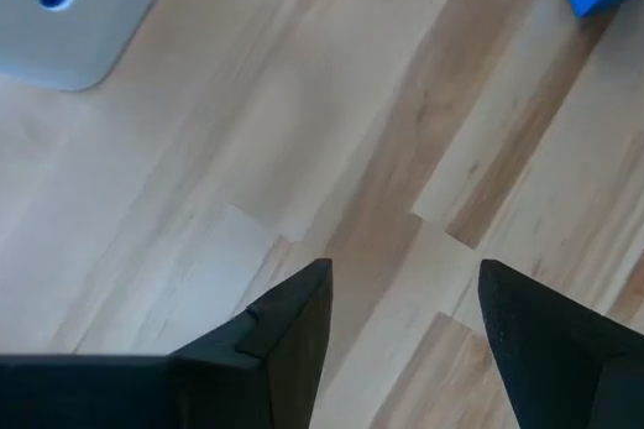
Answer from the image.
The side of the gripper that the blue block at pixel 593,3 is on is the right.
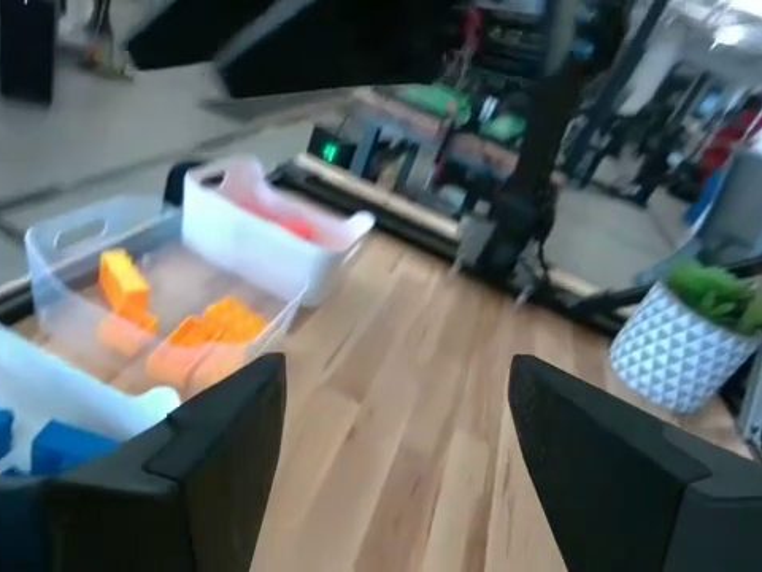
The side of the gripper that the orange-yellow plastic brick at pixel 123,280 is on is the left.
